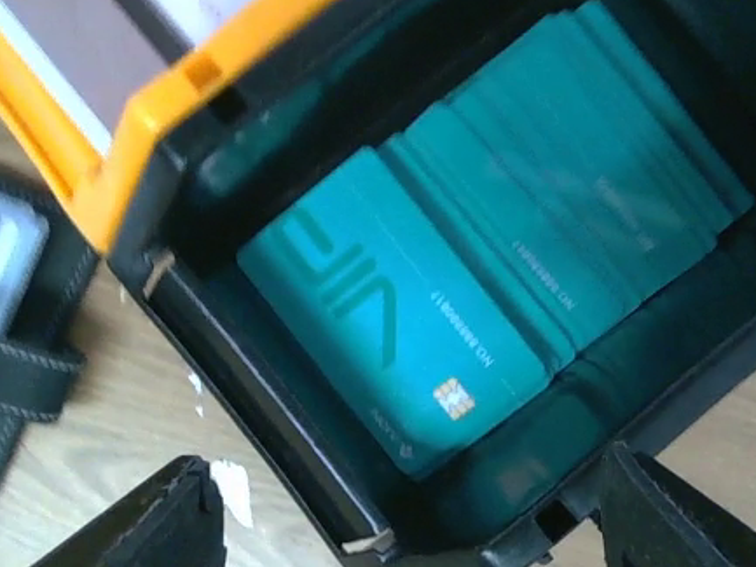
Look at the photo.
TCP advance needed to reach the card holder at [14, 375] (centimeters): 8.9
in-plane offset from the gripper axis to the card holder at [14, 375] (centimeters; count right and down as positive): -11.4, 4.6
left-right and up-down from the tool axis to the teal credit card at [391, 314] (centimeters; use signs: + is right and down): -0.5, 3.4
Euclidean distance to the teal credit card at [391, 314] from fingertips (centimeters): 10.9
